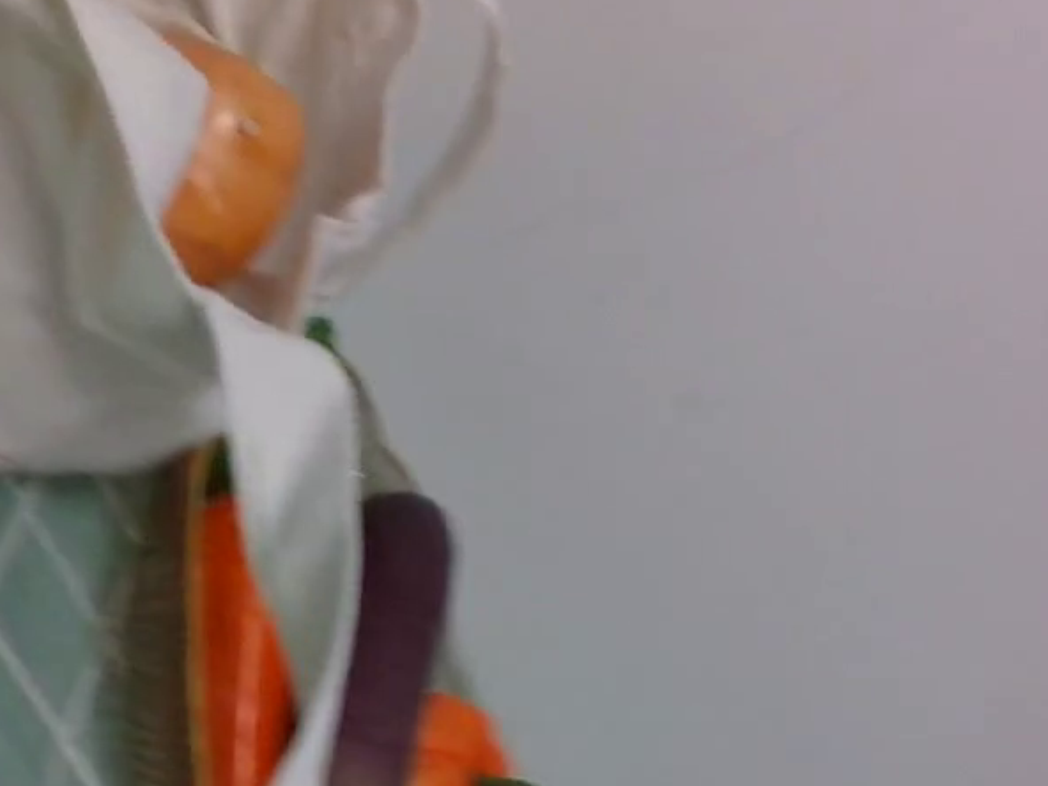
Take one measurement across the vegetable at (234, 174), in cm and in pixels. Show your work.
Physical size ≈ 4.9 cm
Opposite edges: (234, 53), (234, 280)
Size in pixels = 280 − 53 = 227 px
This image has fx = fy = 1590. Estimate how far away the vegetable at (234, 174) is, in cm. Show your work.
Depth = focal length × physical size ÷ size in pixels = 1590 × 4.9 ÷ 227 = 34.3 cm
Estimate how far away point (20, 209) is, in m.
0.31
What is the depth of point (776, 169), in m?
0.57
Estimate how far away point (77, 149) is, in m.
0.29
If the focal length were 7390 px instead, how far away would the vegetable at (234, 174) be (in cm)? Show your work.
Depth = focal length × physical size ÷ size in pixels = 7390 × 4.9 ÷ 227 = 159.5 cm
